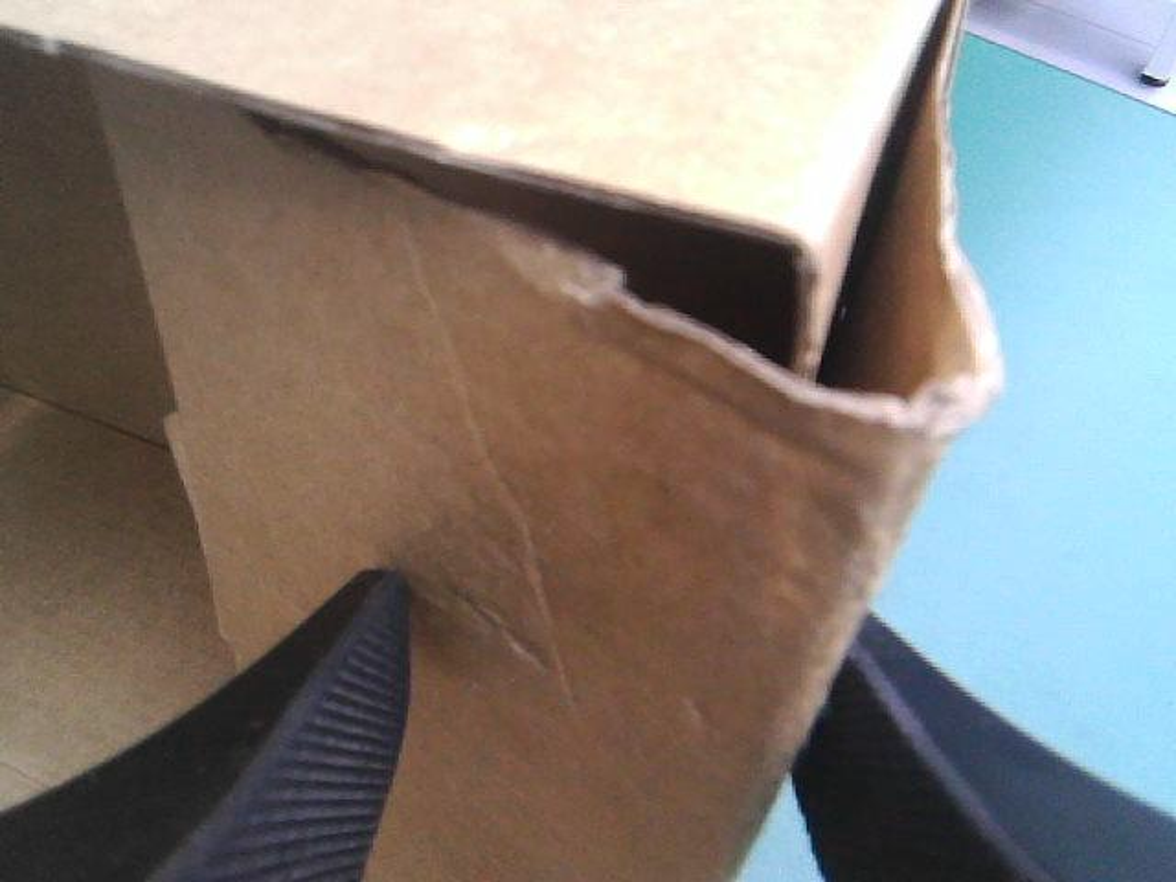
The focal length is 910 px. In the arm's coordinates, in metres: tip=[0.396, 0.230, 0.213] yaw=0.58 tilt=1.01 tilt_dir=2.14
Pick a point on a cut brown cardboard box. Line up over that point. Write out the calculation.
Cut brown cardboard box: pixel (451, 394)
Where the gripper would land: (596, 636)
Gap right in the image ~ -0.016 m
Gap up in the image ~ 0.010 m
Image right, in the arm's axes = (cos(yaw), sin(yaw)) = (cos(0.58), sin(0.58)) = (0.836, 0.548)
Image up, in the arm's axes = (-sin(yaw), cos(yaw)) = (-0.548, 0.836)
Move = gap right * image right + gap up * image up = -0.016 * (0.836, 0.548) + 0.010 * (-0.548, 0.836) = (-0.019, 0.000) m
Target = tip + move = (0.396, 0.230) + (-0.019, 0.000) = (0.377, 0.230) m
Length of the move = sqrt((-0.019)**2 + 0.000**2) = 0.019 m
Lined up before moving (within 0.02 m)? 0.019 < 0.02, so yes
